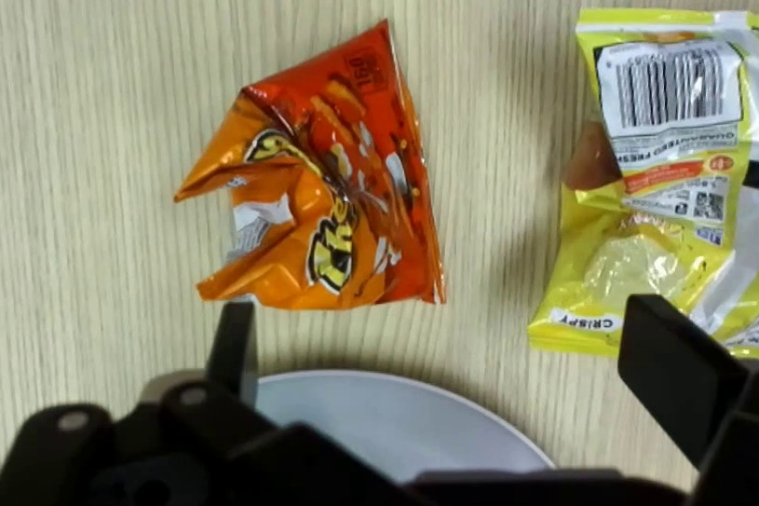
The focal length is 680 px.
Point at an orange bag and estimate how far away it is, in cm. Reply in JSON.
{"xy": [311, 155], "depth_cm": 24.3}
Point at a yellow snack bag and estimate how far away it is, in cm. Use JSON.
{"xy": [721, 85], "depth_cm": 22.6}
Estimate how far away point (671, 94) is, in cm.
23.1
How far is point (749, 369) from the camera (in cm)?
12.4
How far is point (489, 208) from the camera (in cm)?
30.0
